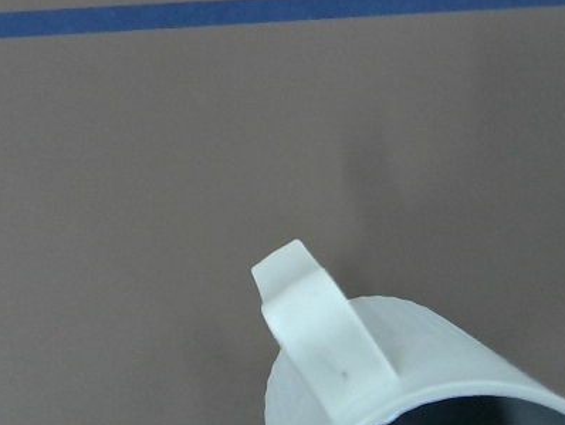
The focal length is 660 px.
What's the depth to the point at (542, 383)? 0.282 m
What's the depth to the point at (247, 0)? 0.256 m
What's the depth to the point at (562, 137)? 0.272 m
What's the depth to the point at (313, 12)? 0.259 m
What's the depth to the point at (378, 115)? 0.265 m
